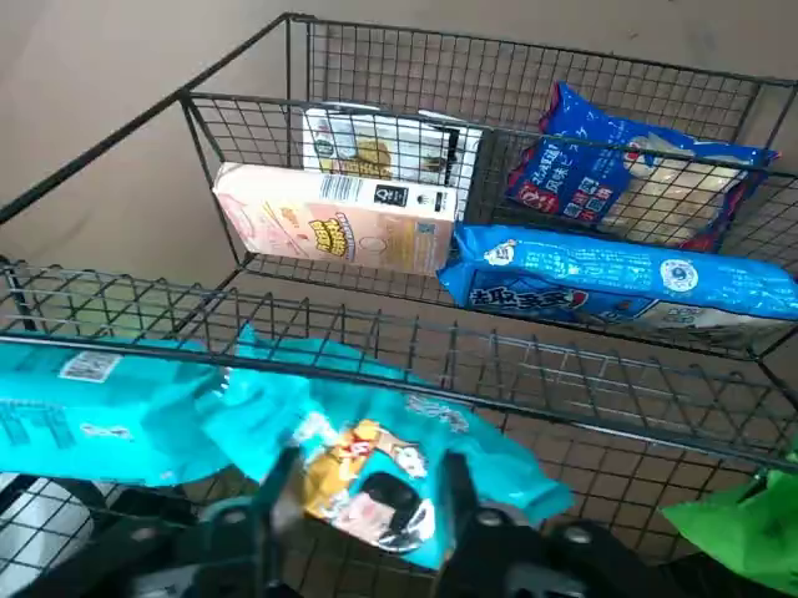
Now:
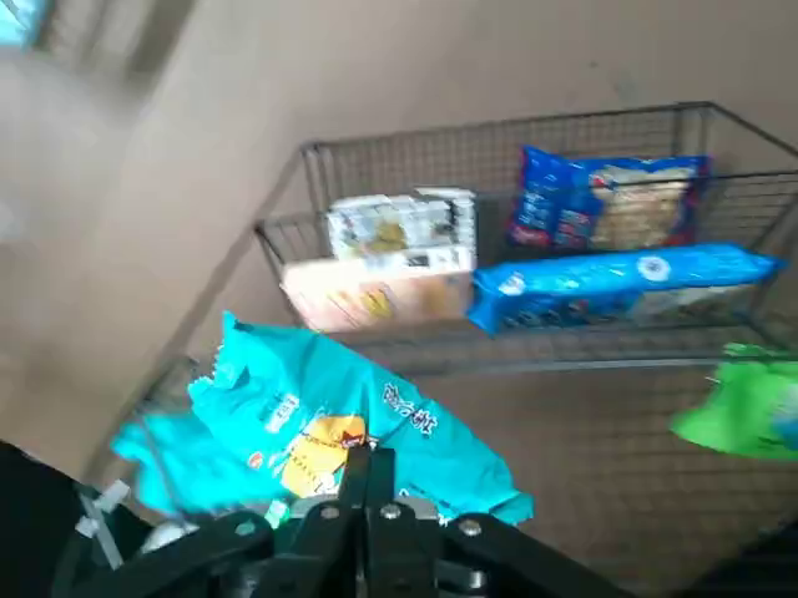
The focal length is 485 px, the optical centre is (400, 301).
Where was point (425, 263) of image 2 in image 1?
[401, 201]
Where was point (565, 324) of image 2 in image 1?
[547, 313]
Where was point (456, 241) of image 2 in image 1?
[448, 182]
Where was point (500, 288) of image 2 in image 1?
[487, 255]
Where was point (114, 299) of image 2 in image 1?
[34, 154]
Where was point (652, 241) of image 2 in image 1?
[675, 238]
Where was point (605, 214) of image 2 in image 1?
[630, 192]
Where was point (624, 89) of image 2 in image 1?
[700, 41]
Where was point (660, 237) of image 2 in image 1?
[685, 235]
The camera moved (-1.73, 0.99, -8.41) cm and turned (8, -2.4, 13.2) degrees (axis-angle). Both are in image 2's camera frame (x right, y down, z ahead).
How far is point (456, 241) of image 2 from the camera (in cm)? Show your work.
Same point in image 1: (448, 182)
Lens distortion: small
With the camera's turn undone = (448, 182) rotated by (-8, 2.4, -13.2) degrees = (447, 241)
Shift in x = 447 - 456 = -9 px, too small to triangulate
Depth by eye ≈ 52.5 cm
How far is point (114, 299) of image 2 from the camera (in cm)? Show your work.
Same point in image 1: (34, 154)
Lens distortion: small
With the camera's turn undone = (34, 154) rotated by (-8, 2.4, -13.2) degrees = (57, 308)
Shift in x = 57 - 114 = -57 px
Pixels from centre = 57 - 400 = -343 px
Depth = (focal length · move right - pixels from centre · move ahead) / shift = (485 · (-1.73) - (-343) · (-8.41)) / (-57) = (-839.05 - 2884.63) / (-57) = -3723.68 / (-57) = 65.3 cm
